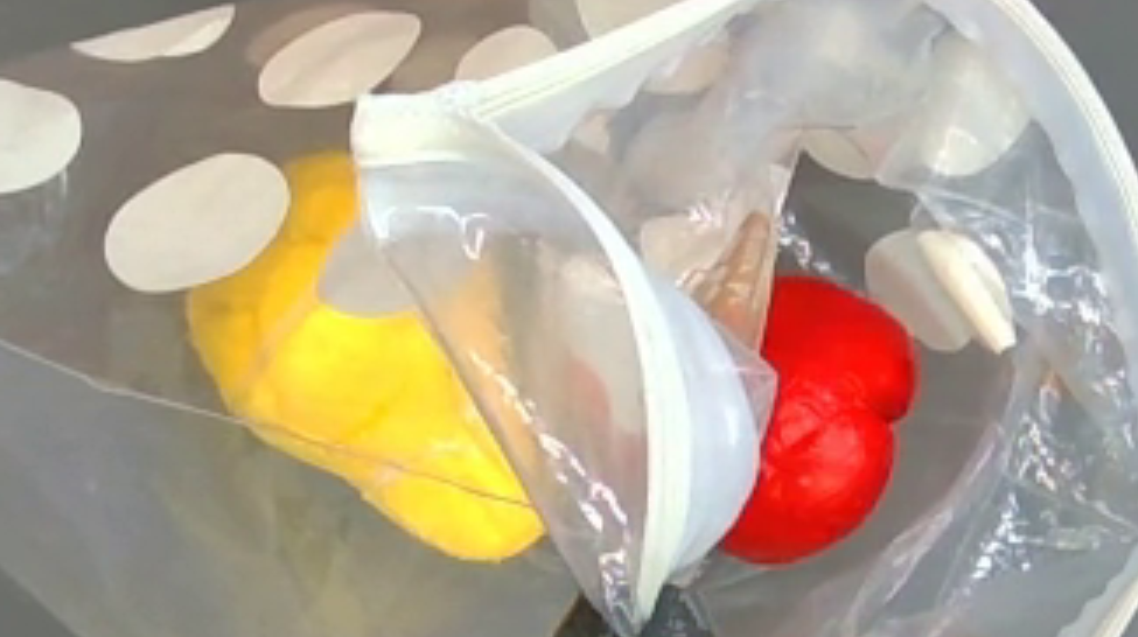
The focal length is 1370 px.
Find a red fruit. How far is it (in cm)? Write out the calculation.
Location: (842, 358)
Endpoints: (802, 556), (852, 295)
Span in pixels = √((852 − 802)² + (556 − 295)²) = 266 px
True span ≈ 5.4 cm
Distance = focal length × true span / span in pixels = 1370 × 5.4 / 266 = 27.8 cm
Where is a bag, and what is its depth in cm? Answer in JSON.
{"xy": [491, 348], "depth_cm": 12.9}
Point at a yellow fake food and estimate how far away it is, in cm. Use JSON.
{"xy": [351, 393], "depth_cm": 23.8}
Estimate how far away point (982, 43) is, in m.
0.22
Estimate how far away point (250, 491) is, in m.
0.29
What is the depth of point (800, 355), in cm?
27.2
